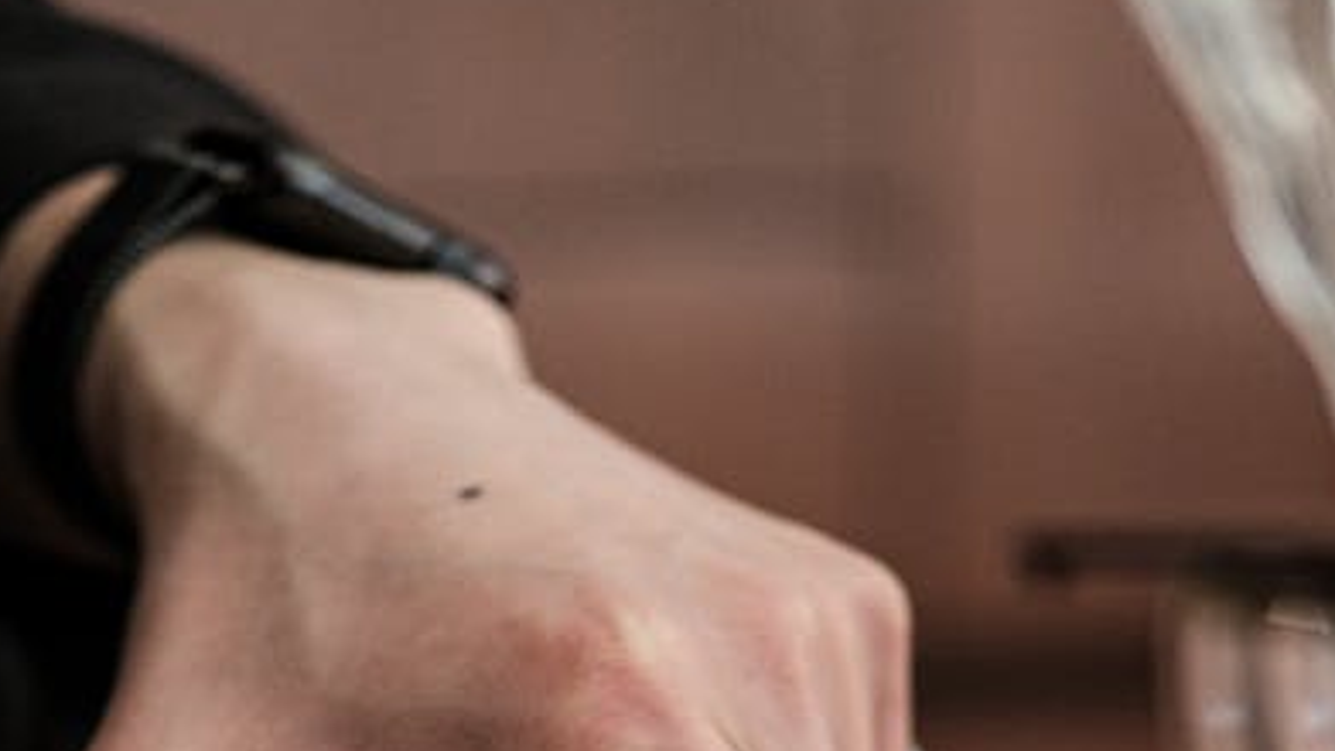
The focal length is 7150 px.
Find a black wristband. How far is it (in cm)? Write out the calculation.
Position in the image: (165, 216)
Edge pixels: (11, 380), (367, 182)
Span in the image = √((367 - 11)² + (380 - 182)²) = 407 px
Real span ≈ 6.0 cm
Depth = focal length · real span / span in the image = 7150 · 6.0 / 407 = 105.4 cm
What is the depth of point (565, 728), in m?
0.912
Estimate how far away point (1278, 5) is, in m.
0.653
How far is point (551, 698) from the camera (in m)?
0.915
